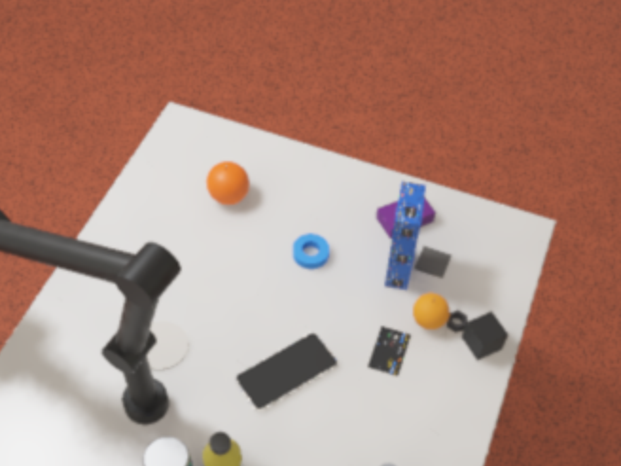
| the card @ 389,351 camera depth | 142 cm |
| front-most of the surface at 152,448, the surface at 245,349 | the surface at 152,448 |
| range to the surface at 239,173 | 157 cm |
| the box @ 406,235 observed depth | 138 cm |
